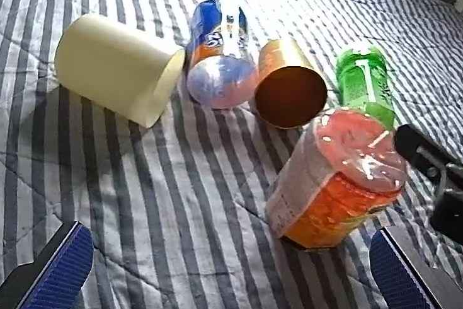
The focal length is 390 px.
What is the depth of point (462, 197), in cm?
15.0
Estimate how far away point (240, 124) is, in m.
0.382
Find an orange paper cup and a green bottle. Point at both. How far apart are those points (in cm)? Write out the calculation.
Orange paper cup: at (291, 94), depth ≈ 39.1 cm
Green bottle: at (361, 69), depth ≈ 44.0 cm
Gap in the image plane ≈ 9.9 cm
Depth gap = 44.0 − 39.1 = 4.9 cm
Straight-line distance = √(gap in the image plane² + depth gap²) = √(9.9² + 4.9²) = 11.0 cm
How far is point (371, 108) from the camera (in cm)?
39.7
